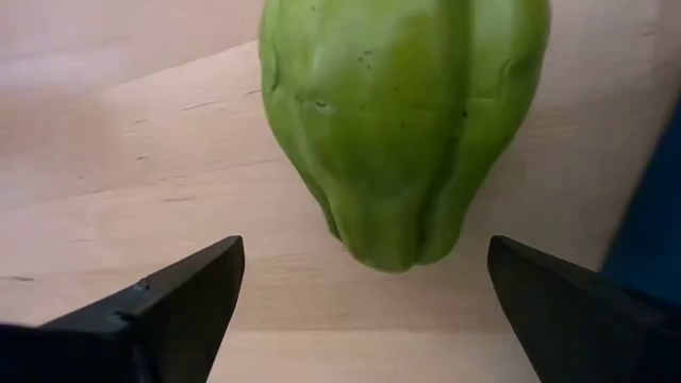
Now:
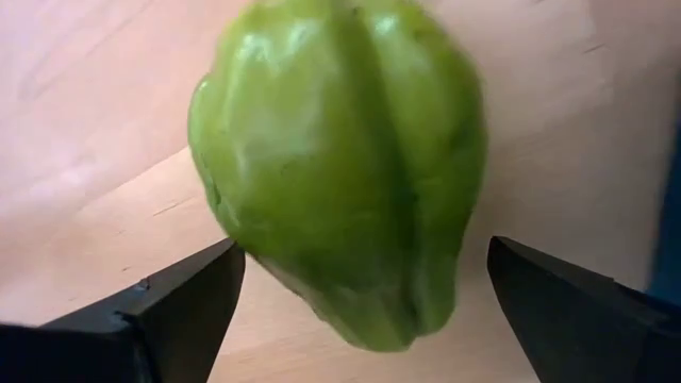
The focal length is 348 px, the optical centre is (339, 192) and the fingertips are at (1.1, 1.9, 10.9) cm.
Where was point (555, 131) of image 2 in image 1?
[588, 107]
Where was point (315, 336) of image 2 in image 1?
[315, 256]
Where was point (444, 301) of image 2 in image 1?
[451, 233]
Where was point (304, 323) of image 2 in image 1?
[308, 241]
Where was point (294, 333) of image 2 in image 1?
[295, 251]
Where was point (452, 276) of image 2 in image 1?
[465, 212]
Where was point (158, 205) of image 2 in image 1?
[187, 101]
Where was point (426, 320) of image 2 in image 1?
[430, 248]
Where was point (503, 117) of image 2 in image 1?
[546, 84]
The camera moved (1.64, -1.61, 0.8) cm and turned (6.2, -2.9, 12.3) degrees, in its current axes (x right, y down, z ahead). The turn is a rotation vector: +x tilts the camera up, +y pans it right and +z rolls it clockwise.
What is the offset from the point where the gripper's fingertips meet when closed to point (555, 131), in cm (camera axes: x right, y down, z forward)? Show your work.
Match in image 1: (588, 107)
Lens distortion: small
Corrected for the turn = (588, 107) rotated by (-6.2, 2.9, -12.3) degrees = (587, 91)
Shift in y = 91 − 131 = -40 px
Pixels from centre = 91 − 192 = -101 px
Depth = (focal length × move down − pixels from centre × move ahead) / shift = (348 × (-1.61) − (-101) × 0.8) / (-40) = (-560.28 − (-80.8)) / (-40) = -479.48 / (-40) = 12.0 cm
Right of the camera = (x − centre x) × depth / focal length = (555 − 339) × 12.0 / 348 = 7.4 cm
Down from the camera = (y − centre y) × depth / focal length = (131 − 192) × 12.0 / 348 = -2.1 cm
From the fingertips = (right, down, depth) − fingertips = (7.4, -2.1, 12.0) − (1.1, 1.9, 10.9) = (6.3, -4.0, 1.1) cm
Would closing now pinch that exact spot? no
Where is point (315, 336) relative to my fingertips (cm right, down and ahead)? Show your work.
Match in image 1: (315, 256)
Lens distortion: small
Corrected for the turn = (315, 256) rotated by (-6.2, 2.9, -12.3) degrees = (351, 297)
Shift in y = 297 − 336 = -39 px
Pixels from centre = 297 − 192 = 105 px
Depth = (focal length × move down − pixels from centre × move ahead) / shift = (348 × (-1.61) − 105 × 0.8) / (-39) = (-560.28 − 84) / (-39) = -644.28 / (-39) = 16.5 cm
Right of the camera = (x − centre x) × depth / focal length = (315 − 339) × 16.5 / 348 = -1.1 cm
Down from the camera = (y − centre y) × depth / focal length = (336 − 192) × 16.5 / 348 = 6.8 cm
From the fingertips = (right, down, depth) − fingertips = (-1.1, 6.8, 16.5) − (1.1, 1.9, 10.9) = (-2.2, 4.9, 5.6) cm
Would closing now pinch that exact spot? no
